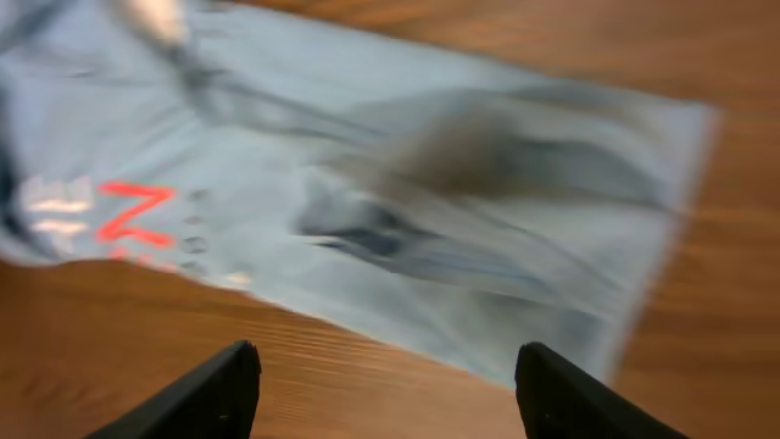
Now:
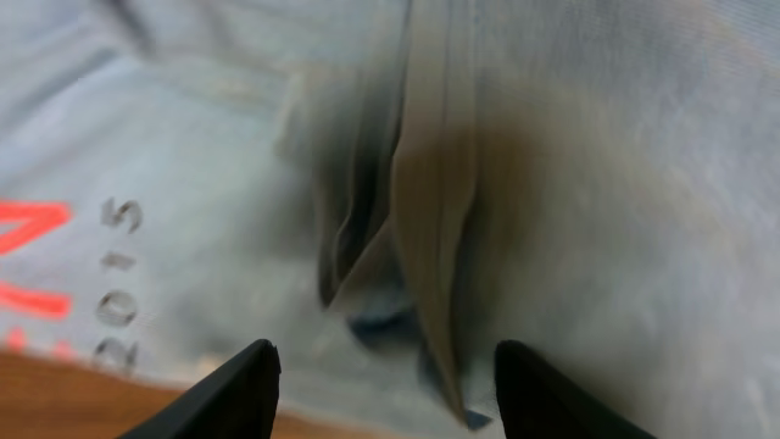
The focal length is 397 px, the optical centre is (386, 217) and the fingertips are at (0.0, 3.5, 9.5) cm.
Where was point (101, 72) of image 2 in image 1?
[185, 129]
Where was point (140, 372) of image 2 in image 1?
[206, 280]
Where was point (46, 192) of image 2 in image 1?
[164, 177]
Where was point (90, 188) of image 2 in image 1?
[183, 176]
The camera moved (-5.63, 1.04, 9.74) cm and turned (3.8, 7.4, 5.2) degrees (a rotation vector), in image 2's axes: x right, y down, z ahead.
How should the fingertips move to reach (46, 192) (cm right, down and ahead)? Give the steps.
In image 1: (164, 177)
Lens distortion: small
With the camera's turn undone = (164, 177) rotated by (-3.8, -7.4, -5.2) degrees = (90, 226)
Shift in x = 90 - 46 = 44 px
Pixels from centre = 90 - 386 = -296 px
Depth = (focal length × move right - pixels from centre × move ahead) / shift = (397 × (-5.63) - (-296) × 9.74) / 44 = (-2235.11 - (-2883.04)) / 44 = 647.93 / 44 = 14.7 cm
Right of the camera ≈ -12.8 cm
Down from the camera ≈ -0.9 cm
From the fingertips = (right, down, depth) - fingertips = (-12.8, -0.9, 14.7) - (0.0, 3.5, 9.5) = (-12.8, -4.4, 5.2) cm
Would closing now pinch that exact spot? no
